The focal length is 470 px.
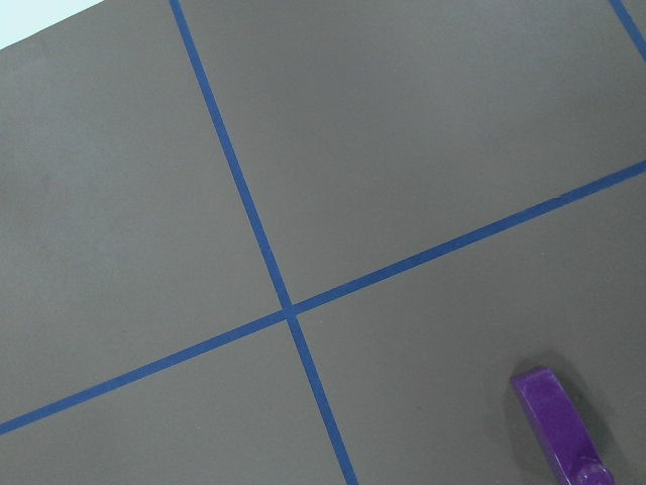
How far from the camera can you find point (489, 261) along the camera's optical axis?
0.43m

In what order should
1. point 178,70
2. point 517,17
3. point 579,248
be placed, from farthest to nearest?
point 178,70
point 517,17
point 579,248

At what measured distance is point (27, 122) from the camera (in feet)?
1.68

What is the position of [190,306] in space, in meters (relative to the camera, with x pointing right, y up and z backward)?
(-0.129, -0.060, -0.455)

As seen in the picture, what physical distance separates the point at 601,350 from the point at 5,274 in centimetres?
58.0

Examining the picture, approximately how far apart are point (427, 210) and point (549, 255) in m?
0.12

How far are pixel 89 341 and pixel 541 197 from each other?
45.4 centimetres

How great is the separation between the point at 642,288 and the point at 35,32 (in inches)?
26.67

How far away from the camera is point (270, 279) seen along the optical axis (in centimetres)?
45.0

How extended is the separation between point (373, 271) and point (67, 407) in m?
0.33

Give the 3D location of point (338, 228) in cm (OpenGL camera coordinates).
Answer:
(1.5, 1.5, -44.9)

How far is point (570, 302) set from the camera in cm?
41.3

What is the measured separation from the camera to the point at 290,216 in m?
0.46

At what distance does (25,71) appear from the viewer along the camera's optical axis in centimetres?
52.2

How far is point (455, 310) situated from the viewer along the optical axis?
42.4 cm

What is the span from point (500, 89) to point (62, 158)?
1.492 feet

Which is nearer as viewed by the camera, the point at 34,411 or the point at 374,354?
the point at 374,354

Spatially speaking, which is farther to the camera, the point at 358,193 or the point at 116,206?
the point at 116,206

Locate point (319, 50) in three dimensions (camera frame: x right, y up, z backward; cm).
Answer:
(-0.4, 20.0, -48.1)

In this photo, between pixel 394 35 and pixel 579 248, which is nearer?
pixel 579 248

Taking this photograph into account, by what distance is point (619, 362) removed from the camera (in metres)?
0.40

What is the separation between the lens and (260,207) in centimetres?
46.2

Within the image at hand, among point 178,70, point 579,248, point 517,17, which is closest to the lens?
point 579,248
